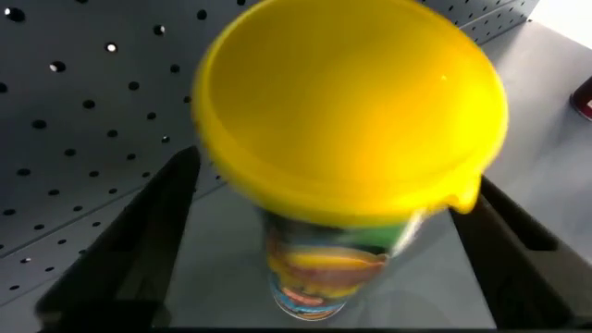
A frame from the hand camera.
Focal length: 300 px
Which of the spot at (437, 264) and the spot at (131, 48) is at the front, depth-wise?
The spot at (131, 48).
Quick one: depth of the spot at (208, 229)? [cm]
27.5 cm.
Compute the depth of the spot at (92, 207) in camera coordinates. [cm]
24.1 cm.
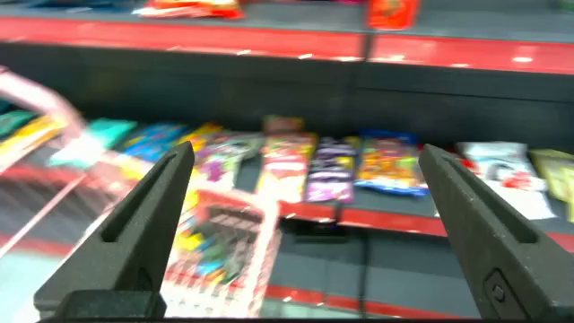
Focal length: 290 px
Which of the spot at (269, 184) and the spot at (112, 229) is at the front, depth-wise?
The spot at (112, 229).
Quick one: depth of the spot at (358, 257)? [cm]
105.7 cm.
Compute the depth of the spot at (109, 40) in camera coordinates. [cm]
51.6 cm.
